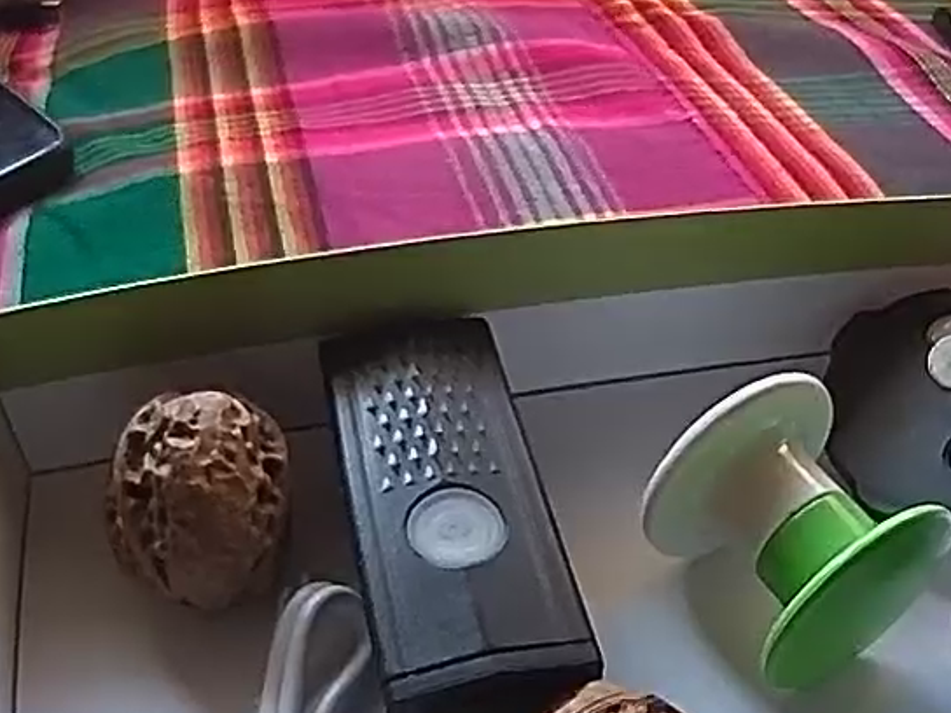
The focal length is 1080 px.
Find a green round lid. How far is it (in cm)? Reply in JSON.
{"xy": [864, 586], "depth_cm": 13.5}
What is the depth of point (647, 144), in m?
0.249
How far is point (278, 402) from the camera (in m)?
0.165
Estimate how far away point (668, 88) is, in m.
0.270
